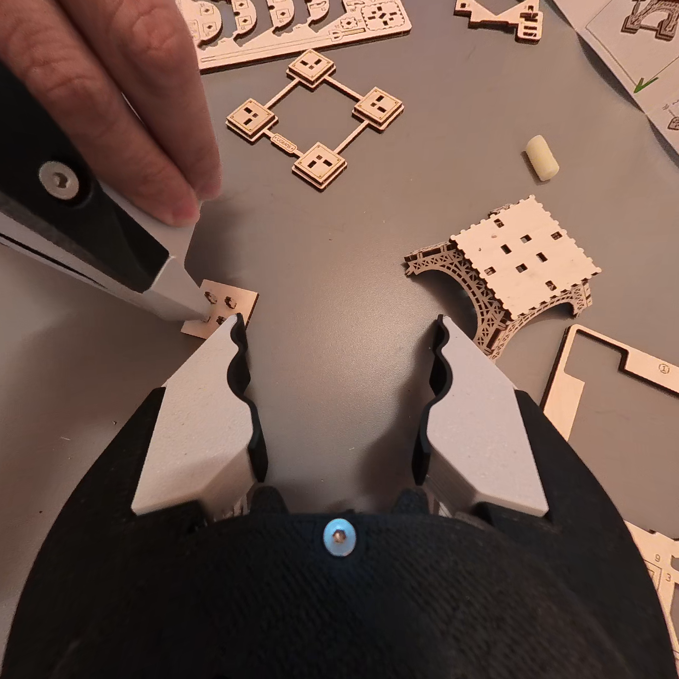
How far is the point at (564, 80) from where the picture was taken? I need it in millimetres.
It's roughly 192 millimetres from the lens.
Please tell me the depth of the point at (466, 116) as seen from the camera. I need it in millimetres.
Somewhere near 186 millimetres.
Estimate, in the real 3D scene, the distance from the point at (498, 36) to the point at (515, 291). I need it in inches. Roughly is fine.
Looks like 9 inches.
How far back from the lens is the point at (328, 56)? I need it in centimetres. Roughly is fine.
Estimated at 20 centimetres.
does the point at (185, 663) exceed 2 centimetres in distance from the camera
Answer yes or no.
Yes
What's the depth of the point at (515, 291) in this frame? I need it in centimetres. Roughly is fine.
Estimated at 12 centimetres.
